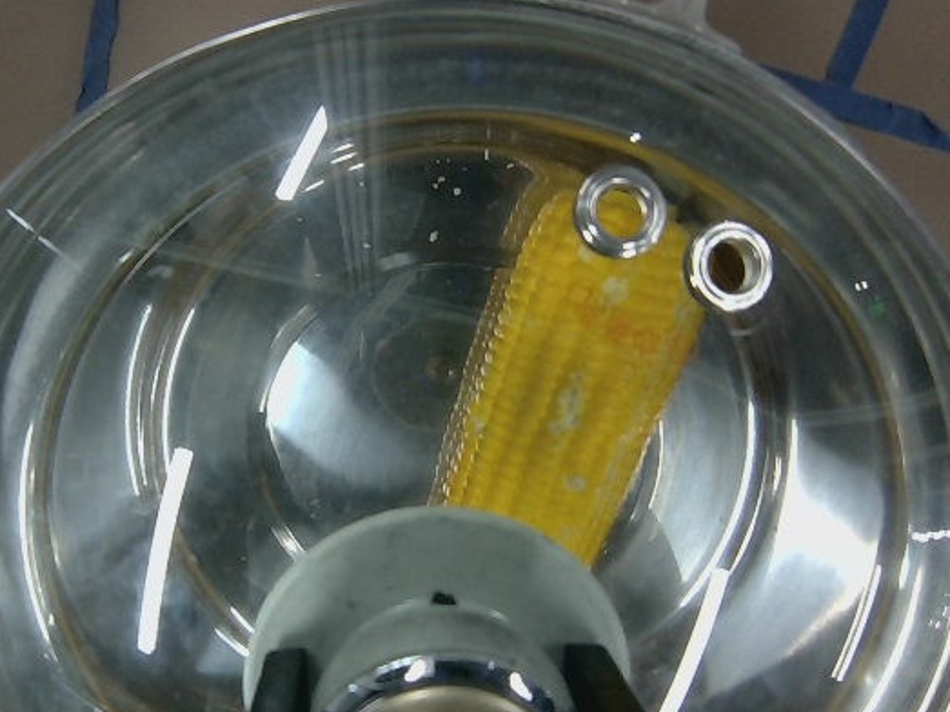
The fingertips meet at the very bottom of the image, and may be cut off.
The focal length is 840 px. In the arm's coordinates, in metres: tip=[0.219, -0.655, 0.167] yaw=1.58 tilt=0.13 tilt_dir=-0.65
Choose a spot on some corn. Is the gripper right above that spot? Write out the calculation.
Corn: pixel (583, 340)
Going straight down, the gripper lands at: (439, 487)
Error right in the image ~ 0.038 m
Error up in the image ~ 0.055 m
Image right, in the arm's axes = (cos(yaw), sin(yaw)) = (cos(1.58), sin(1.58)) = (-0.009, 1.000)
Image up, in the arm's axes = (-sin(yaw), cos(yaw)) = (-1.000, -0.009)
Move = error right * image right + error up * image up = 0.038 * (-0.009, 1.000) + 0.055 * (-1.000, -0.009) = (-0.055, 0.038) m
Goal = tip + move = (0.219, -0.655) + (-0.055, 0.038) = (0.164, -0.617) m
Length of the move = sqrt((-0.055)**2 + 0.038**2) = 0.067 m
Lined up (within 0.02 m)? 0.067 >= 0.02, so no
